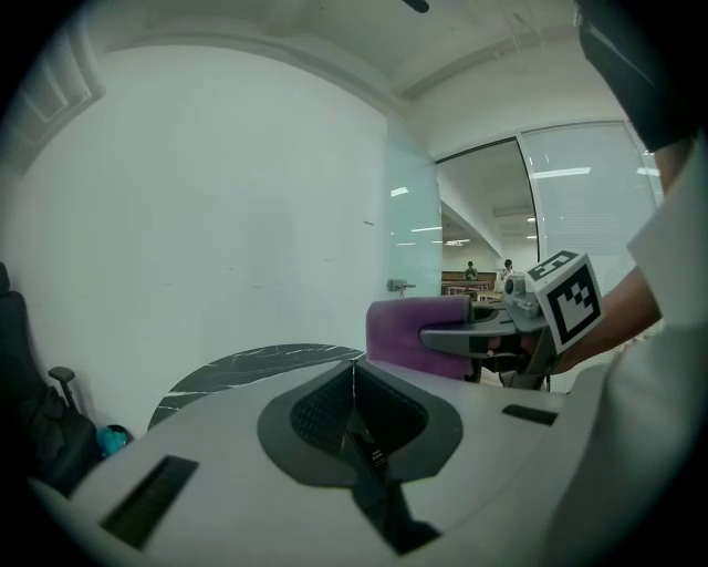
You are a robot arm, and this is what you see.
> The table located at x=250, y=363 closer than 0.4 metres to the lens?
No.
> Distance from camera to point x=383, y=126 minus distance to point x=292, y=296: what is it, in meters?
0.32
> I'm trying to figure out if point x=465, y=226 or point x=479, y=274 is closer to the camera. Which?
point x=465, y=226
> Give an estimate of the distance between point x=465, y=226 and the table located at x=250, y=363. [meters]
3.90
> Work out how far point x=433, y=194 is from the camera's viewpoint. [meters]
1.51
